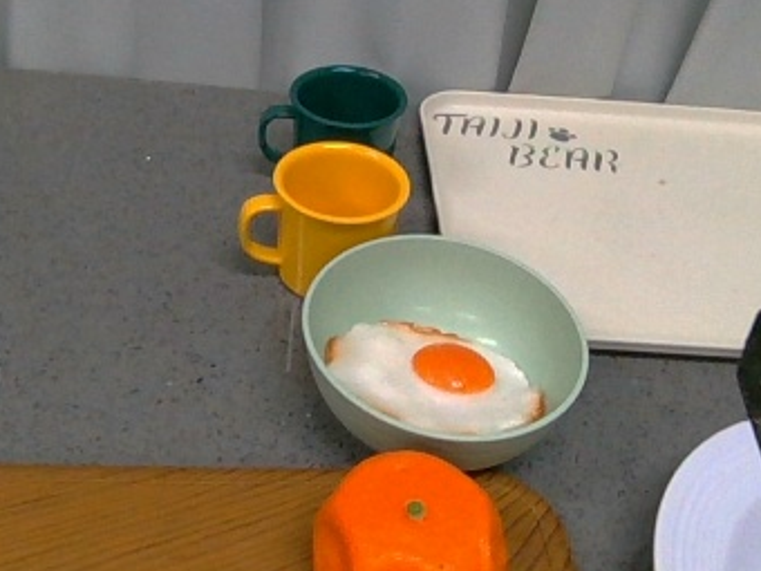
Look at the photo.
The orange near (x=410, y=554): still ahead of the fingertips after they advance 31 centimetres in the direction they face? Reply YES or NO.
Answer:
NO
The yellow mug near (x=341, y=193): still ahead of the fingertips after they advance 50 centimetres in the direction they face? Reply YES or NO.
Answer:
NO
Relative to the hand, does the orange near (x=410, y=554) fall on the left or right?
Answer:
right
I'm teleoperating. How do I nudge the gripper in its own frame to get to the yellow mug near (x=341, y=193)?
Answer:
right by 2.7 centimetres, down by 20.9 centimetres, forward by 37.6 centimetres
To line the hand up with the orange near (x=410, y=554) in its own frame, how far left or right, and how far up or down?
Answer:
right by 3.6 centimetres, down by 20.5 centimetres
